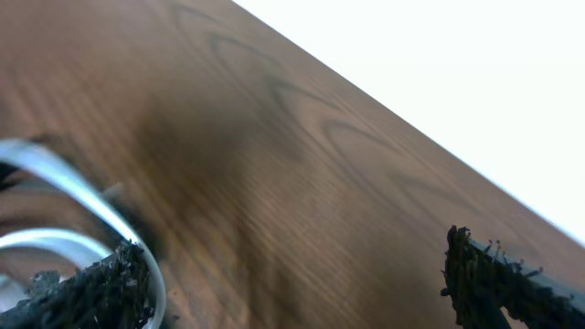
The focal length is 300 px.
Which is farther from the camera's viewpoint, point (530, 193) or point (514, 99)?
point (530, 193)

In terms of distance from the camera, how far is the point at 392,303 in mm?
249

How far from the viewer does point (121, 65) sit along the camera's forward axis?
339 mm

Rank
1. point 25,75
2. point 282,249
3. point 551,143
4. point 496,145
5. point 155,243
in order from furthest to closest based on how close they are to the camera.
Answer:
point 496,145
point 551,143
point 25,75
point 282,249
point 155,243

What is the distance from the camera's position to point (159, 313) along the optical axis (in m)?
0.20

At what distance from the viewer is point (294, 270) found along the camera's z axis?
24.6cm

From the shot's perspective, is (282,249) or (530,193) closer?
(282,249)

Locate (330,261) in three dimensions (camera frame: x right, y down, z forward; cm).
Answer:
(3.5, 8.6, 25.8)

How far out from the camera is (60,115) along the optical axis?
11.03 inches

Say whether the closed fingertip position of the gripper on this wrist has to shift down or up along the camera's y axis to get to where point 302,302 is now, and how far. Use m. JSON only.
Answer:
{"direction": "down", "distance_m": 0.074}

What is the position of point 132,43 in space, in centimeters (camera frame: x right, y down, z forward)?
(-19.6, -14.9, 36.6)

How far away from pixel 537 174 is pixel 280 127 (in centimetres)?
31.8

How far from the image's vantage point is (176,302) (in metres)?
0.21

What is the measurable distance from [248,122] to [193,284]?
178 millimetres

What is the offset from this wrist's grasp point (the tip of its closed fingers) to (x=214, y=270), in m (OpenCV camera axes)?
(-0.059, 0.049, 0.136)

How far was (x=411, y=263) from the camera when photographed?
276 millimetres

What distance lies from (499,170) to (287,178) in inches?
11.24

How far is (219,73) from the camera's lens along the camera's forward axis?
372mm

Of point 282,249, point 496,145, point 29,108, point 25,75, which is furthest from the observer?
point 496,145

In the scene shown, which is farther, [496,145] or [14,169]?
[496,145]

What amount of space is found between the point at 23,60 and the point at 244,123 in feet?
0.78

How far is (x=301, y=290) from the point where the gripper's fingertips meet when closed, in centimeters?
15.8

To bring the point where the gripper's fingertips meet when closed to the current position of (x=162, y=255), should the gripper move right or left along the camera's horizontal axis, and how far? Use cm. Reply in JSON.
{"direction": "left", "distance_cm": 9.8}

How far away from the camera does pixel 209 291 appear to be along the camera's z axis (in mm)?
221

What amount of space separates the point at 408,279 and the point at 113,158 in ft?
0.94

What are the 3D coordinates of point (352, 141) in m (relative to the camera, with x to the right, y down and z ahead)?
(0.075, -0.026, 0.356)

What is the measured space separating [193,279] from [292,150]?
6.39 inches
